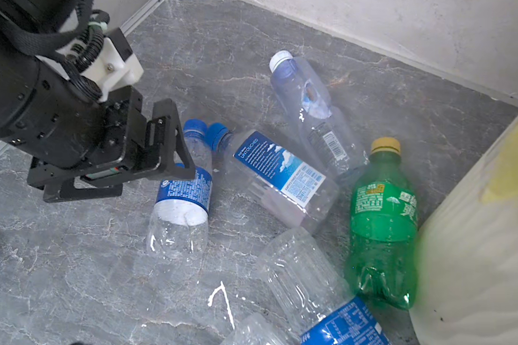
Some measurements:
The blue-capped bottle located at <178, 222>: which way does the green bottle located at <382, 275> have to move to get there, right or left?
Left.
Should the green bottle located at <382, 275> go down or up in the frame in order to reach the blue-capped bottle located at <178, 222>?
Up.
